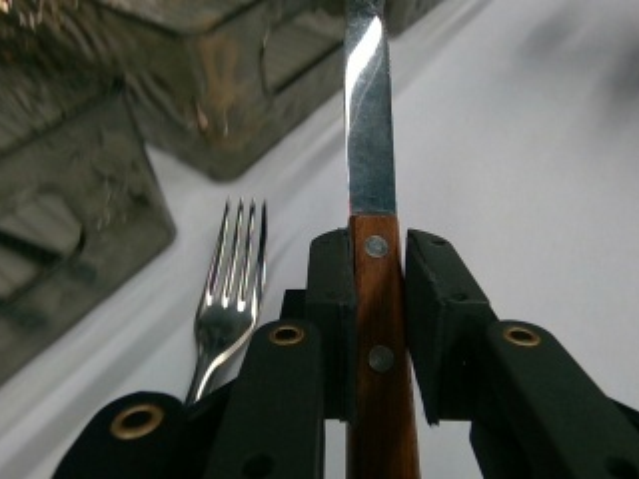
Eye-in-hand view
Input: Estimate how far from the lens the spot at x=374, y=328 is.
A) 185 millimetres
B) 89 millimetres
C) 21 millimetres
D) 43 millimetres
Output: B)
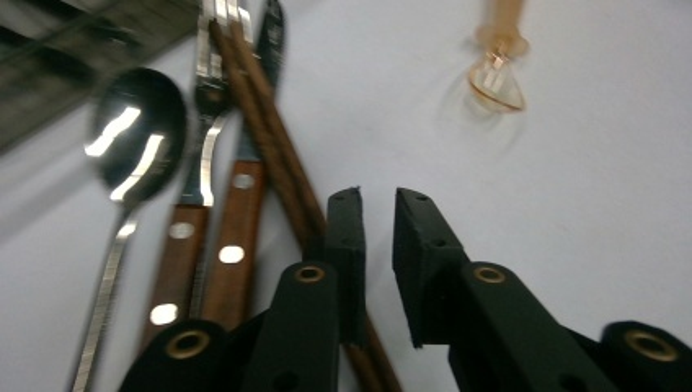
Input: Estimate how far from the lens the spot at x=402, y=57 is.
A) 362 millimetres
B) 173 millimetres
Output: B)
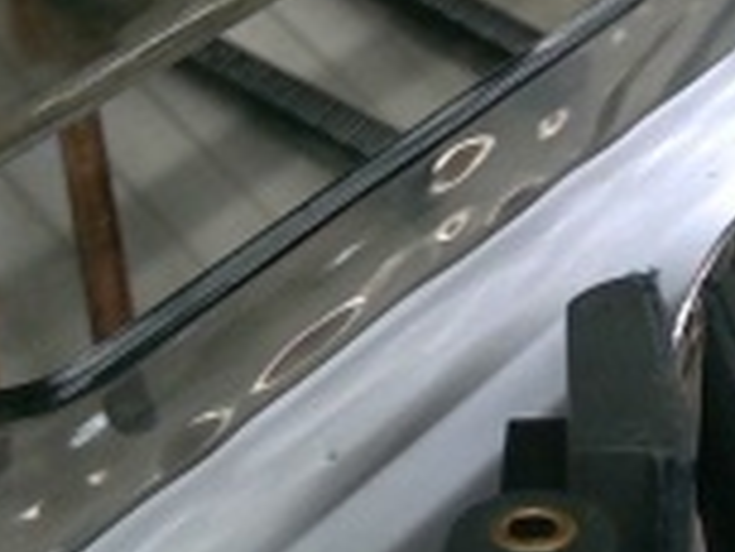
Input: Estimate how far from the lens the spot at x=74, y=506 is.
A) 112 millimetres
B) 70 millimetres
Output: A)
